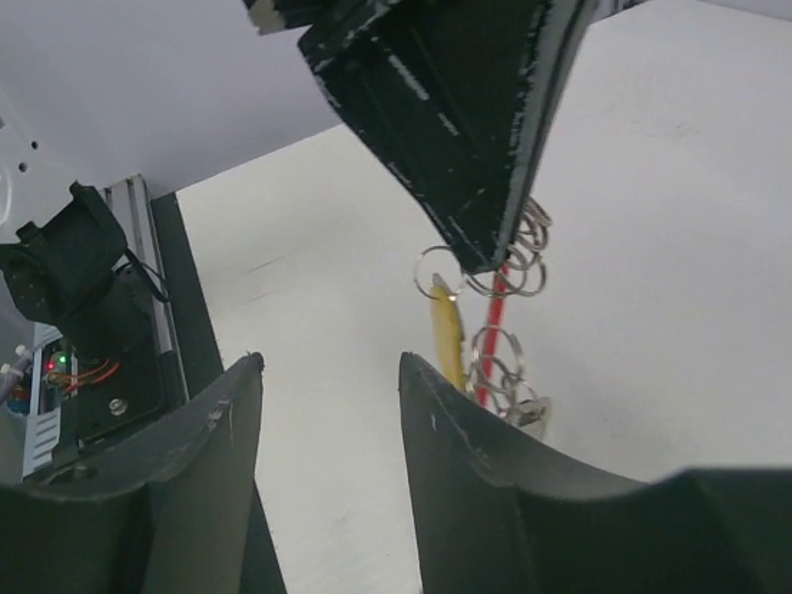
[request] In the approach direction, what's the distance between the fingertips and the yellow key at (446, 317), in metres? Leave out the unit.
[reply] 0.036
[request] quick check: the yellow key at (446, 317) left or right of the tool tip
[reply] right
